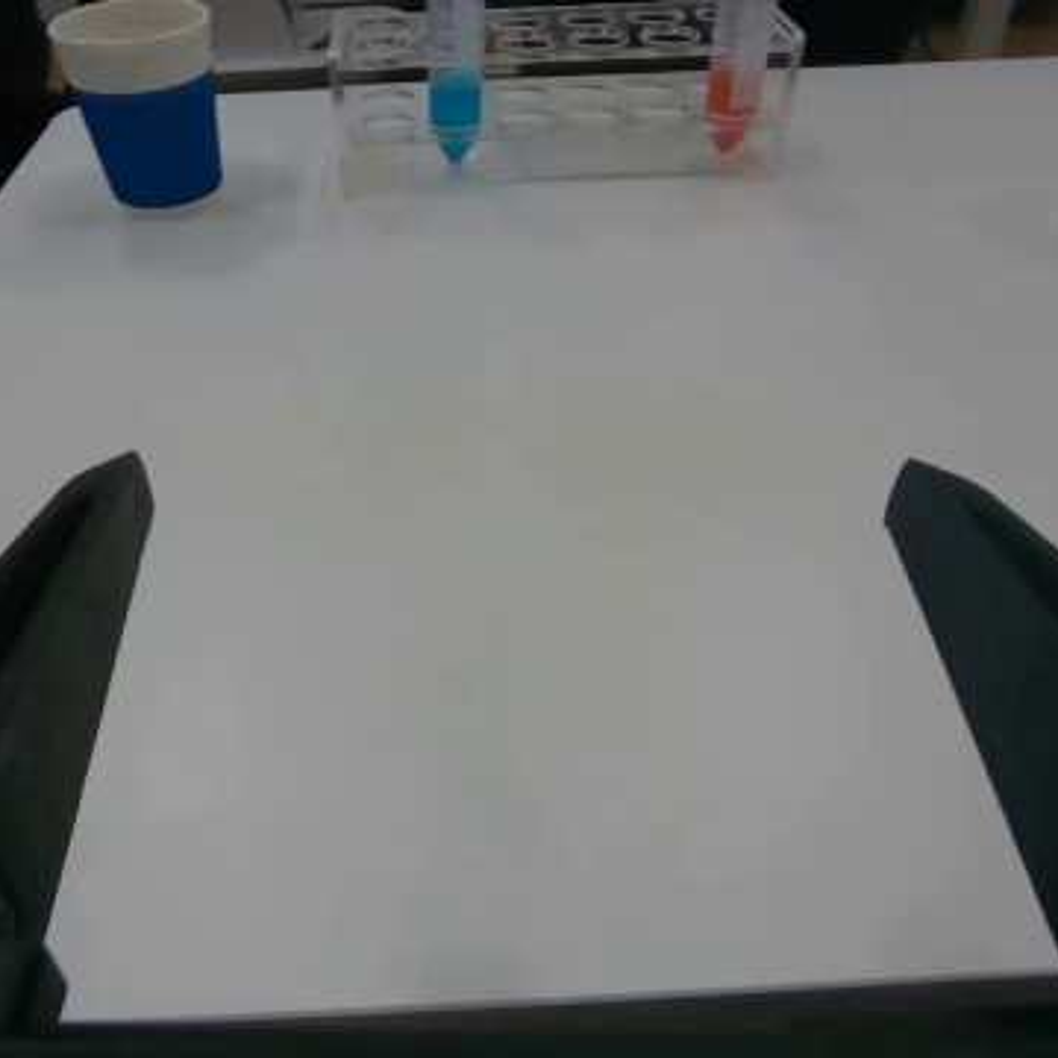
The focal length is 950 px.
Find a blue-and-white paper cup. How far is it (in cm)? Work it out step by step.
Location: (145, 142)
Endpoints: (79, 108), (211, 99)
Span in the image = √((211 − 79)² + (108 − 99)²) = 132 px
Physical span ≈ 6.4 cm
Depth = focal length × physical span / span in the image = 950 × 6.4 / 132 = 46.1 cm
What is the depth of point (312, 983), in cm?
21.7
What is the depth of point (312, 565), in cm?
31.4
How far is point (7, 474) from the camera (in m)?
0.356
